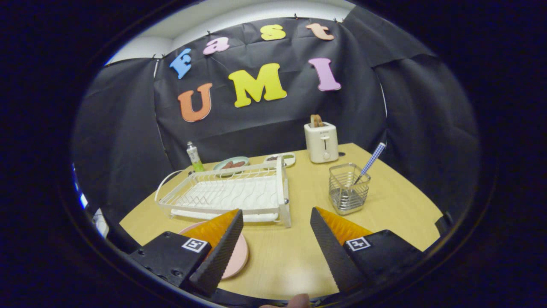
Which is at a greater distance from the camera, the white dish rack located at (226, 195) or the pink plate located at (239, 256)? The white dish rack.
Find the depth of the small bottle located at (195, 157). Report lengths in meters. 0.653 m.
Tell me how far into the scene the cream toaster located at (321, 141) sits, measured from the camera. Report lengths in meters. 0.534 m.
